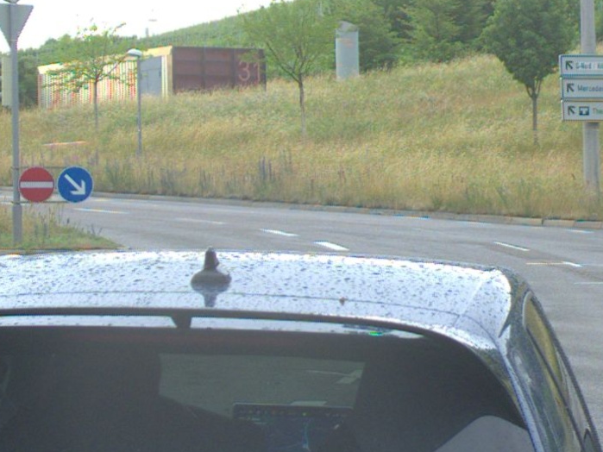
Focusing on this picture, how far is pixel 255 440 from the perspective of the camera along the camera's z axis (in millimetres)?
4993

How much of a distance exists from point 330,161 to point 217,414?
74376 millimetres

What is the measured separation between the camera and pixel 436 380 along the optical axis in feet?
16.7

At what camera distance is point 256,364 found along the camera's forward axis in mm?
5075

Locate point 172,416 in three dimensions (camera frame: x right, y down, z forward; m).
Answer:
(-0.22, 0.33, 5.11)

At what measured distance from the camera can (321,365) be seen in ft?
16.6

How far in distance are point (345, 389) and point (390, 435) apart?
0.38ft

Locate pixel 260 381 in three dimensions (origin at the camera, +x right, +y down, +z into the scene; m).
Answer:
(-0.07, 0.27, 5.12)

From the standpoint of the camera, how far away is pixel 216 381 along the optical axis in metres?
5.09

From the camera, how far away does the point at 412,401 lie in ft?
16.7

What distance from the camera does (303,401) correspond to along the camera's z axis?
5105 mm

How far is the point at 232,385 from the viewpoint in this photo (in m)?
5.00

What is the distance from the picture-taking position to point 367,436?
5.06 meters

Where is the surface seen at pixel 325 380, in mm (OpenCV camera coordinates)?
(43, 267, 5117)

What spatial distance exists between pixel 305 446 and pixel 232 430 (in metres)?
0.13

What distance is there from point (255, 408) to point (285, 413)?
10cm
